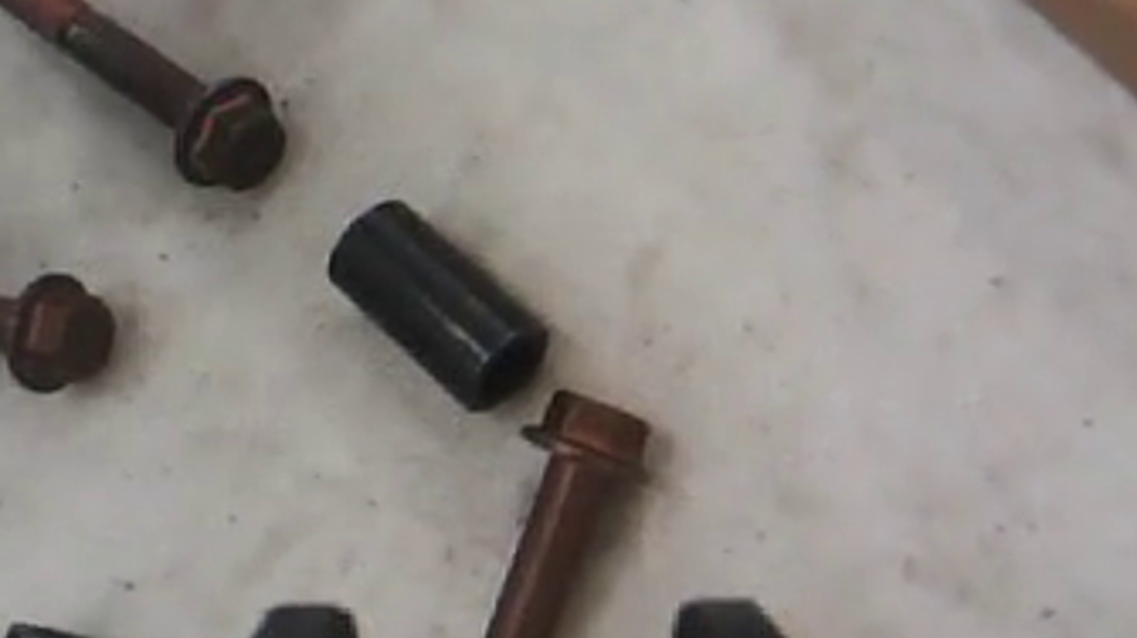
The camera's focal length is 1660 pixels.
**Question:** Does the sleeve seen at [439, 303] measure wider than 0.7 centimeters across? (yes/no)
**Answer:** yes

